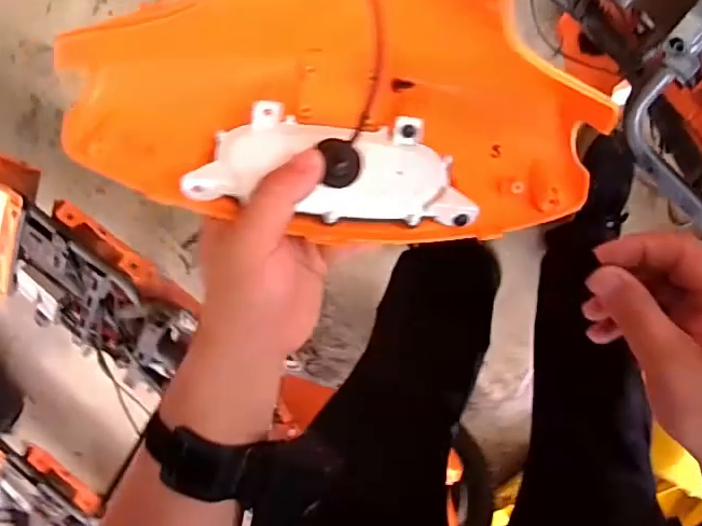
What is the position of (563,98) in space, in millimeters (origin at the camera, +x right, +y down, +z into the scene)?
(134, -99, 390)

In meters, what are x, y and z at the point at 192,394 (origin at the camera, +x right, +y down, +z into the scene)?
(-0.081, 0.070, 0.334)

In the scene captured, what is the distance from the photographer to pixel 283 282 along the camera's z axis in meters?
0.337

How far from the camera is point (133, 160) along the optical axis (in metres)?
0.353

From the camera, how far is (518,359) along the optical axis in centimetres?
125.6

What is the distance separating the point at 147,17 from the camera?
343 mm

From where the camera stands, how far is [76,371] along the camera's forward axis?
1.414 metres

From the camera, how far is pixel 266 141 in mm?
354

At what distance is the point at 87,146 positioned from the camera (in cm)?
34.5

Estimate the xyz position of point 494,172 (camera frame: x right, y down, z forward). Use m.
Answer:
(0.086, -0.053, 0.386)

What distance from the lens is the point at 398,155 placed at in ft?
1.198

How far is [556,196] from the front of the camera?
378mm
